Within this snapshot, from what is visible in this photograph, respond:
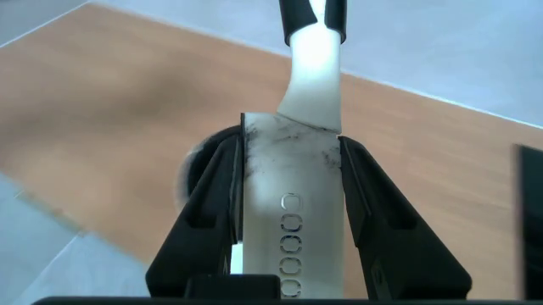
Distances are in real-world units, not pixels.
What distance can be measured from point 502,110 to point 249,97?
1.738 feet

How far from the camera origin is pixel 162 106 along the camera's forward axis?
63.8 cm

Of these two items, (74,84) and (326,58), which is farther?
(74,84)

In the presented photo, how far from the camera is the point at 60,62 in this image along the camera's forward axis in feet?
2.56

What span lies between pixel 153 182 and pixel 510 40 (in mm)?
672

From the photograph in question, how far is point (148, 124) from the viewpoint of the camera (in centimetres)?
60.6

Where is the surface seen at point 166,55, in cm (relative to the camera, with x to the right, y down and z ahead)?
(-28.9, -26.6, 76.4)

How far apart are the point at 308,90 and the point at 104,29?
98.3cm

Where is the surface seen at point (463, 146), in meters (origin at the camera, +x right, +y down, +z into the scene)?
(0.369, -0.010, 0.528)

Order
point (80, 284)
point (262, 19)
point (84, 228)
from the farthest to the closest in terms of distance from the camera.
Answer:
1. point (80, 284)
2. point (262, 19)
3. point (84, 228)

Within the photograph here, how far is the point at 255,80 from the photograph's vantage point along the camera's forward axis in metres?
0.68

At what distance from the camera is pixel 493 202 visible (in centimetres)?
45.4

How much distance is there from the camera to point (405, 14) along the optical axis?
1.678 ft

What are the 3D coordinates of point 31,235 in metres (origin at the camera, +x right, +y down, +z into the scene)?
(-0.892, 0.313, 1.022)

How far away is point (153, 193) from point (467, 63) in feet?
2.08

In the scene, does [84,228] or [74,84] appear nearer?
[84,228]

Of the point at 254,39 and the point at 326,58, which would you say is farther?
the point at 254,39

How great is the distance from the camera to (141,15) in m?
0.89

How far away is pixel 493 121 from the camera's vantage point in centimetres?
56.1

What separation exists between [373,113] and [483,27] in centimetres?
22.8

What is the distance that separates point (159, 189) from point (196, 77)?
0.32m

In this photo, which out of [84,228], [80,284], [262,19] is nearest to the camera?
[84,228]

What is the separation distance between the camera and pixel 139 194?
49.8 cm
